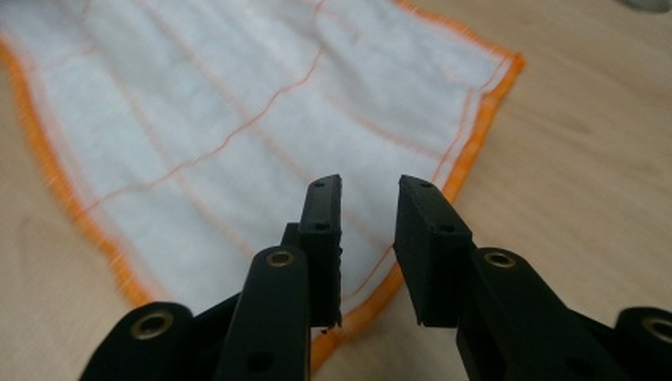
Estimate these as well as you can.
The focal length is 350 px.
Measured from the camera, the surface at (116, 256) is 0.131m away.
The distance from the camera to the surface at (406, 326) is 0.127m.
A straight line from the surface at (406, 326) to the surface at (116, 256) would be 0.113m long.
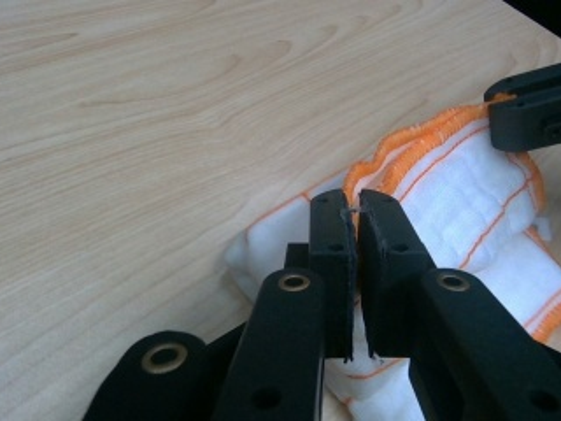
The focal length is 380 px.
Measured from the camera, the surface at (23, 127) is 0.193m away.
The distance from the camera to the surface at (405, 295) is 0.076m.
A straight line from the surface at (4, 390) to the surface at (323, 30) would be 0.276m long.
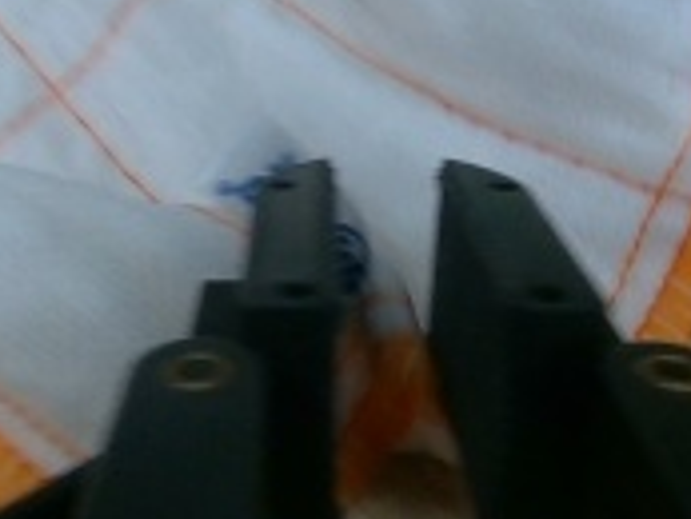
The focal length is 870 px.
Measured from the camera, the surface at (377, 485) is 0.106m away.
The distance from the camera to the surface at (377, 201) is 0.123m.
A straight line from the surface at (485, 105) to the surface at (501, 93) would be 0.004m long.
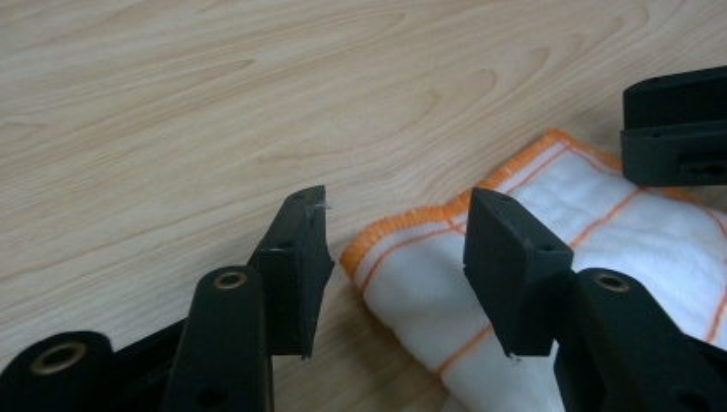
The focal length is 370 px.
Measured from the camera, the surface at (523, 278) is 0.072m away.
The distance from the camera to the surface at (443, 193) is 0.163m.
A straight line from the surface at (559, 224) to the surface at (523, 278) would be 0.086m long.
